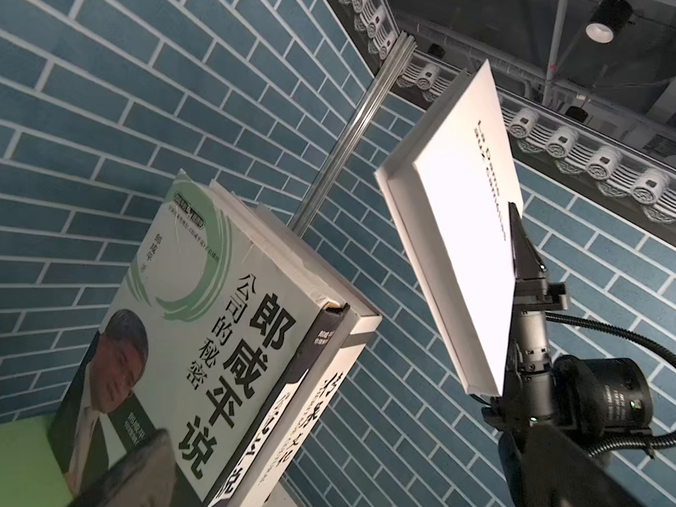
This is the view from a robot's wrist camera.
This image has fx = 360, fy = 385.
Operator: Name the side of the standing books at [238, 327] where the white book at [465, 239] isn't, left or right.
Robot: left
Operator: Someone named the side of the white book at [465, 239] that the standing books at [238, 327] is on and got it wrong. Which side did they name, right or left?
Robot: right
